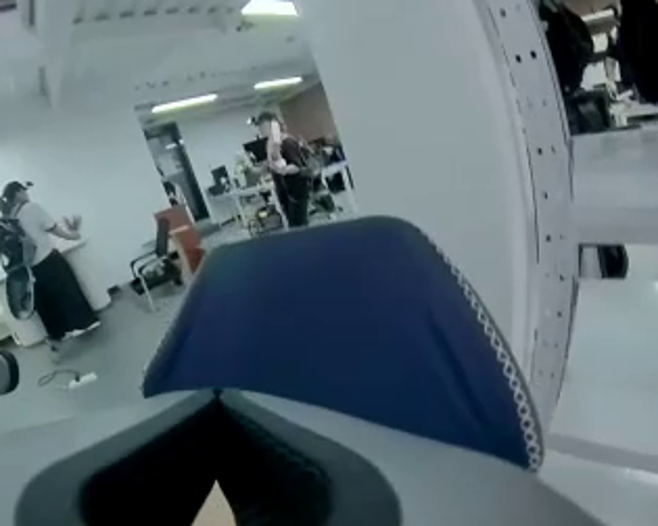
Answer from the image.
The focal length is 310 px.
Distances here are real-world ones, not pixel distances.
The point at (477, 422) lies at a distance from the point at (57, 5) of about two hundred sixty-five centimetres.
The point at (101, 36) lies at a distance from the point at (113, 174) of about one hundred seventy-two centimetres.
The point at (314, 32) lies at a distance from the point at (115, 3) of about two hundred eighty centimetres.
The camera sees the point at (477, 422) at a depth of twenty-six centimetres.
